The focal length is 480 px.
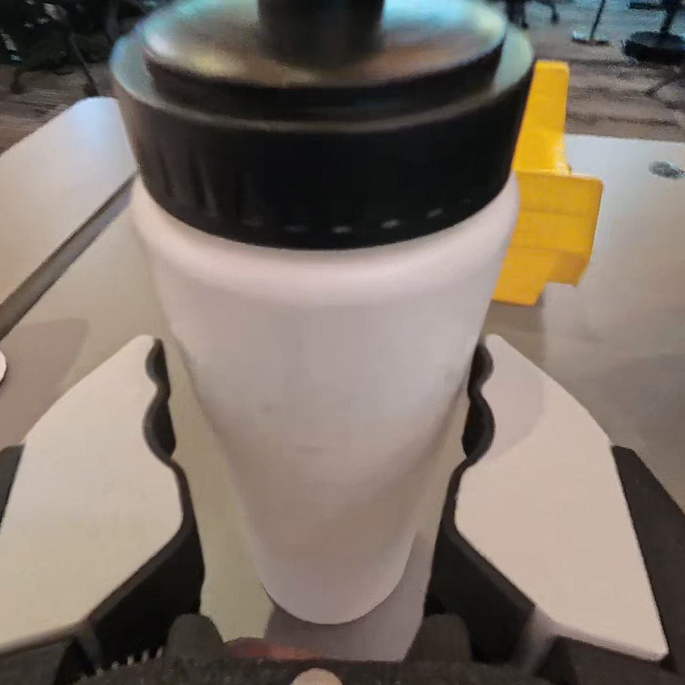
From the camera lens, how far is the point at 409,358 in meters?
0.079

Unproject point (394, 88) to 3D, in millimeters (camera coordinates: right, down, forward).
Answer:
(6, -29, 57)

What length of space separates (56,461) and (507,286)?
1.033 feet

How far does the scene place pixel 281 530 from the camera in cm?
12.0

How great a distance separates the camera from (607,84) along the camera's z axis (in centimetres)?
284.5

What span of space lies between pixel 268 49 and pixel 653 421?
30.4 centimetres

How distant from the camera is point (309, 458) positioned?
0.094 metres

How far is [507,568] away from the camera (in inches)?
2.56

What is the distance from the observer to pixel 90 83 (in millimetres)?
2451

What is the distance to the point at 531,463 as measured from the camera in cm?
8.3

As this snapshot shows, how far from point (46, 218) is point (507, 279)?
392mm

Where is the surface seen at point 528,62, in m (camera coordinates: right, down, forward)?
(0.025, -0.038, 0.069)

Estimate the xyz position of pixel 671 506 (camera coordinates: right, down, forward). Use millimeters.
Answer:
(52, 26, 76)

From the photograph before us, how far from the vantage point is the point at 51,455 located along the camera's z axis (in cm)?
8.1

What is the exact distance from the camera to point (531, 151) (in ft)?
1.487
